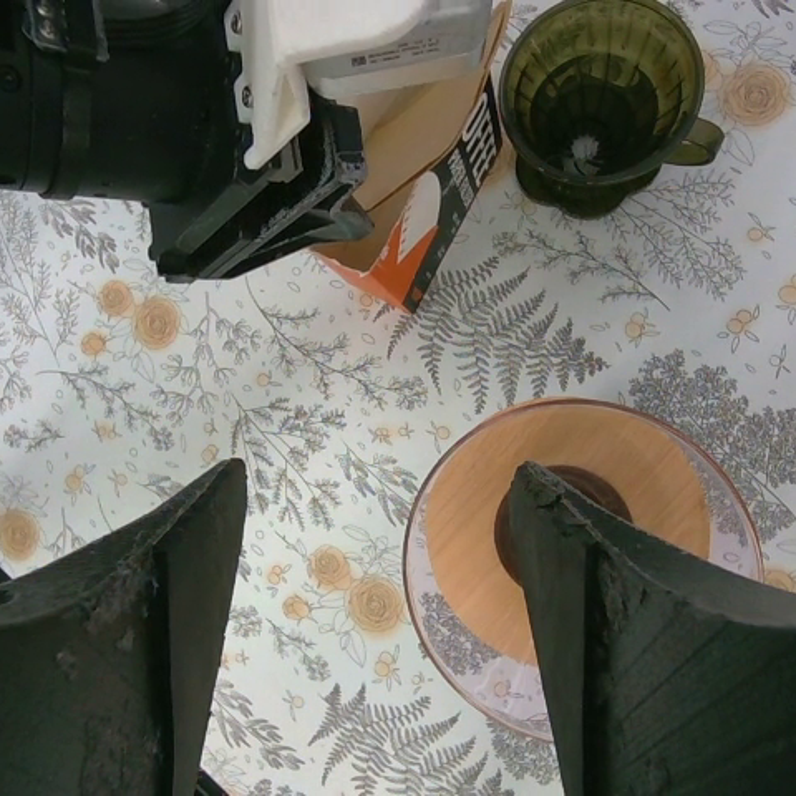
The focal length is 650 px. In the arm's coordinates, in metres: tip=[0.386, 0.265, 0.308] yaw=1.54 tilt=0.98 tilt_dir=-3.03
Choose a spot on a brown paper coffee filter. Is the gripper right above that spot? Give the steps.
Brown paper coffee filter: at (622, 446)
Going straight down, the gripper lands at: (443, 463)
Error right in the image ≈ 0.078 m
Error up in the image ≈ 0.006 m
Image right, in the arm's axes = (cos(yaw), sin(yaw)) = (cos(1.54), sin(1.54)) = (0.031, 1.000)
Image up, in the arm's axes = (-sin(yaw), cos(yaw)) = (-1.000, 0.031)
Move = error right · image right + error up · image up = 0.078 · (0.031, 1.000) + 0.006 · (-1.000, 0.031) = (-0.004, 0.078) m
Goal = tip + move = (0.386, 0.265) + (-0.004, 0.078) = (0.382, 0.343) m
Distance to move = √((-0.004)² + 0.078²) = 0.078 m
Lined up (within 0.02 m)? 0.078 ≥ 0.02, so no
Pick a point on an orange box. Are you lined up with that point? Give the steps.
Orange box: at (433, 136)
Going straight down, the gripper lands at: (443, 463)
Error right in the image ≈ -0.001 m
Error up in the image ≈ 0.151 m
Image right, in the arm's axes = (cos(yaw), sin(yaw)) = (cos(1.54), sin(1.54)) = (0.031, 1.000)
Image up, in the arm's axes = (-sin(yaw), cos(yaw)) = (-1.000, 0.031)
Move = error right · image right + error up · image up = -0.001 · (0.031, 1.000) + 0.151 · (-1.000, 0.031) = (-0.151, 0.004) m
Goal = tip + move = (0.386, 0.265) + (-0.151, 0.004) = (0.235, 0.269) m
Distance to move = √((-0.151)² + 0.004²) = 0.151 m
Lined up (within 0.02 m)? 0.151 ≥ 0.02, so no
